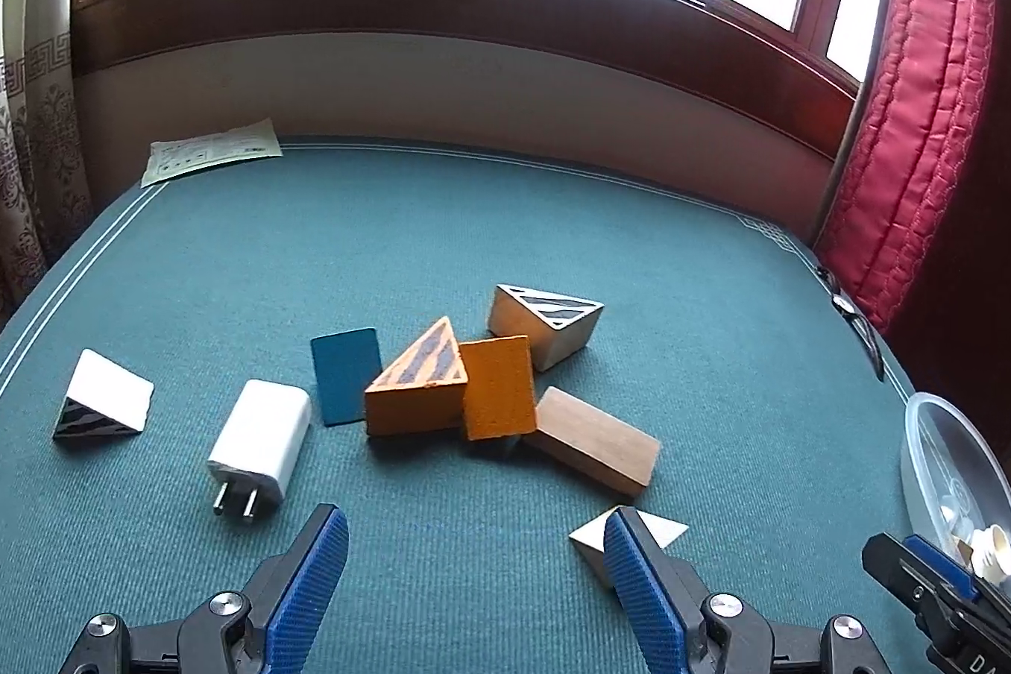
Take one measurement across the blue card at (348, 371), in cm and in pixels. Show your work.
Actual size ≈ 3.9 cm
Endpoints: (342, 333), (356, 422)
Apparent size = sqrt((356 - 342)^2 + (422 - 333)^2) = 90 px
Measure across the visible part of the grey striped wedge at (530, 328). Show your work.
Actual size ≈ 5.5 cm
Endpoints: (488, 319), (588, 341)
Apparent size = sqrt((588 - 488)^2 + (341 - 319)^2) = 102 px
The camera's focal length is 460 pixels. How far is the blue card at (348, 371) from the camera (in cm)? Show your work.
Depth = focal length * actual size / apparent size = 460 * 3.9 / 90 = 19.9 cm
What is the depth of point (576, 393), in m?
0.23
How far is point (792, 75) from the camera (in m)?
0.38
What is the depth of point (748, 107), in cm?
42.1
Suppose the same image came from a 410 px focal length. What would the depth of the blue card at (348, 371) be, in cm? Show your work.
Depth = focal length * actual size / apparent size = 410 * 3.9 / 90 = 17.8 cm
